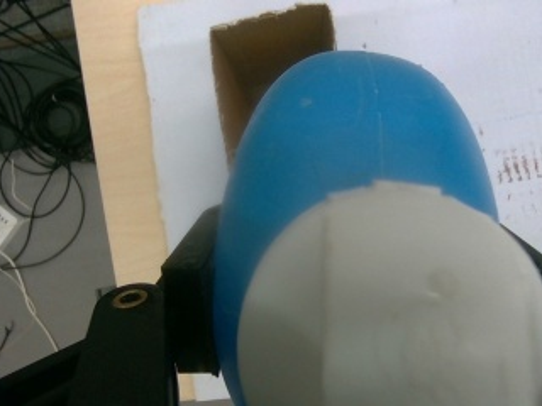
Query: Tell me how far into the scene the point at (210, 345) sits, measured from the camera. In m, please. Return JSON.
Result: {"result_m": 0.087}
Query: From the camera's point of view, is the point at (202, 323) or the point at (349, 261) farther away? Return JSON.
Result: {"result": "point at (202, 323)"}
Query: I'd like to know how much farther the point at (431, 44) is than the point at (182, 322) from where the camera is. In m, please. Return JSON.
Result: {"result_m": 0.339}
